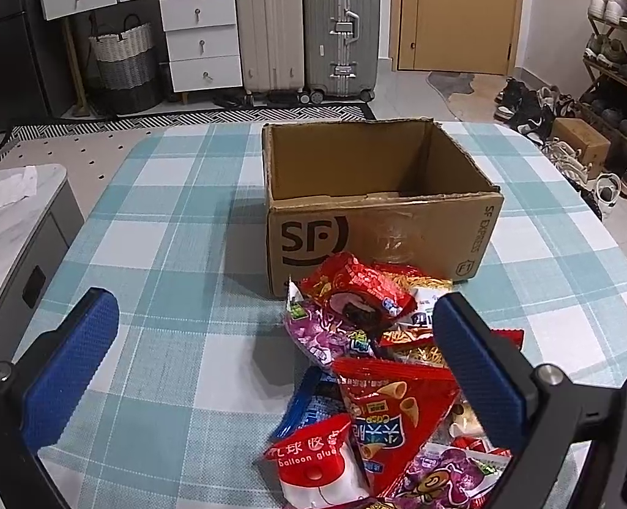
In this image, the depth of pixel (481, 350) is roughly 0.087 metres.
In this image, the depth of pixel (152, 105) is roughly 2.087 metres.
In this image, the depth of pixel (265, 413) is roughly 0.310 metres.
